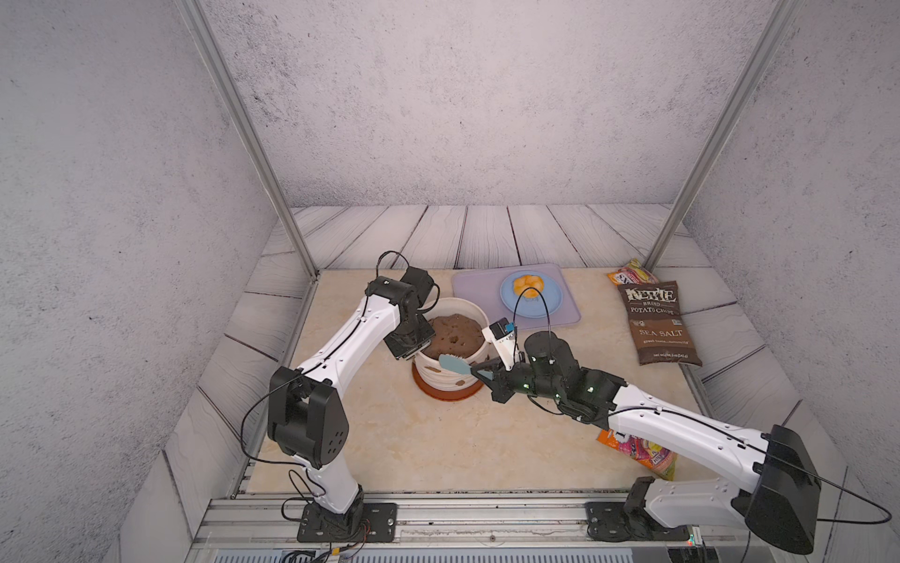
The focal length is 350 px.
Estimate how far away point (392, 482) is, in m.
0.808
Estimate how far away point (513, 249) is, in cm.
120.8
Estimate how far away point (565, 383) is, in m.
0.567
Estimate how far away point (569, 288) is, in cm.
117.8
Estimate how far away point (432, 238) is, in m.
1.165
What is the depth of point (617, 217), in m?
1.112
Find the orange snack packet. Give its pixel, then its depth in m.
(633, 273), 1.173 m
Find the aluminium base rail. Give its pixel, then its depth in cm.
(440, 520), 76.0 cm
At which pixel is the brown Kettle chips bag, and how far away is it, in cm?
(659, 336), 102.8 cm
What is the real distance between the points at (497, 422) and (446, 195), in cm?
65.4
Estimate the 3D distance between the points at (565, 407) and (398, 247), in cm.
81.2
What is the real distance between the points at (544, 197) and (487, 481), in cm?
78.0
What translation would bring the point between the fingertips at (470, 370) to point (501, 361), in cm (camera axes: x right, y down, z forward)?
5.5, -3.2, -7.8
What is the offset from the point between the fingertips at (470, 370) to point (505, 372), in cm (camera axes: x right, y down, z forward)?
6.1, -1.4, -8.4
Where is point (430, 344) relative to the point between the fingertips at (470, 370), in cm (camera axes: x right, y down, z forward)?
-8.8, -4.8, 4.4
